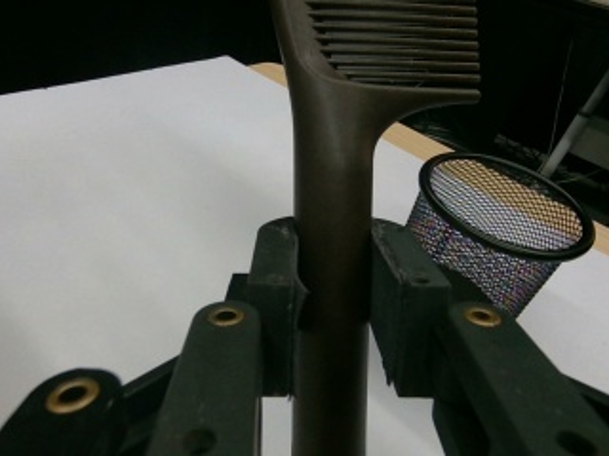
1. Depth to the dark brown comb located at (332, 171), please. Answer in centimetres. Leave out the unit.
7.7
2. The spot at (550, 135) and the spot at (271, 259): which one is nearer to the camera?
spot at (271, 259)
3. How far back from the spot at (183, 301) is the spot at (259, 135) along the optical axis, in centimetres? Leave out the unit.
17.1
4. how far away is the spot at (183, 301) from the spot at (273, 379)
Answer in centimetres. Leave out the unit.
19.3
